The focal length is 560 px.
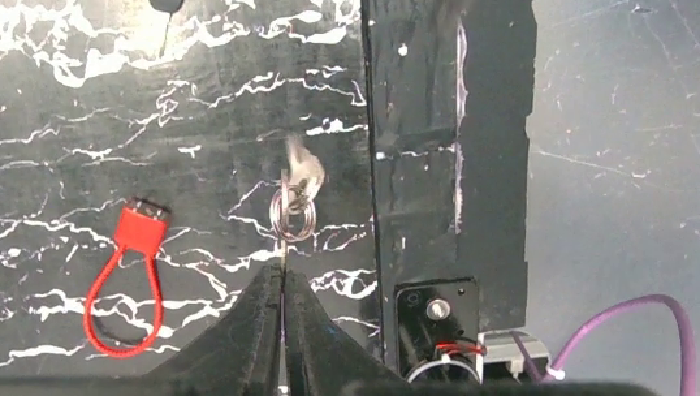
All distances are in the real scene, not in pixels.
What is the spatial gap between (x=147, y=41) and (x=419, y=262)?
0.269 meters

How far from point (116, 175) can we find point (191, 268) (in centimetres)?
9.5

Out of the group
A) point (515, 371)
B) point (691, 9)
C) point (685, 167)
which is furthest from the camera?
point (515, 371)

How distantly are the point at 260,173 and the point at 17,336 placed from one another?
0.248 meters

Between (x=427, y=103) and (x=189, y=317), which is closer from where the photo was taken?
(x=427, y=103)

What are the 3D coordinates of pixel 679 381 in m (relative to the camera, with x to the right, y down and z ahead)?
(0.308, 0.172, 0.554)

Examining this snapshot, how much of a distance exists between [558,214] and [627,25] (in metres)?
0.147

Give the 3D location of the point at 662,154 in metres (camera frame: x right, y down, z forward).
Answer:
(0.242, -0.034, 0.465)

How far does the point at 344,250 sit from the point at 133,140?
183 millimetres

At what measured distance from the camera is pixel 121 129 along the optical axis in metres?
0.392

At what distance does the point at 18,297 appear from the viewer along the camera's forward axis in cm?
42.5

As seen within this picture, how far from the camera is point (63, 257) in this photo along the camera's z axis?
16.49 inches

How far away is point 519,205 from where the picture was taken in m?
0.462

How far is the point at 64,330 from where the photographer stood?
441mm

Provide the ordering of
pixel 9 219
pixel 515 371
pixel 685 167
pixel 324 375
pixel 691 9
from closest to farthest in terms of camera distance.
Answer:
pixel 324 375, pixel 9 219, pixel 691 9, pixel 685 167, pixel 515 371

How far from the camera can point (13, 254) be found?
412mm

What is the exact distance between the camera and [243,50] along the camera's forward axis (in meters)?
0.387

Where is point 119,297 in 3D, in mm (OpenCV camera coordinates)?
(-188, 81, 438)

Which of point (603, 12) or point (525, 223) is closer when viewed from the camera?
point (603, 12)

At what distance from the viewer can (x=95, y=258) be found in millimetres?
423

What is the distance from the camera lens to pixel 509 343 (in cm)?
50.9

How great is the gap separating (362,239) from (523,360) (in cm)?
19.2

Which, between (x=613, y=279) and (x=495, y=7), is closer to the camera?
(x=495, y=7)
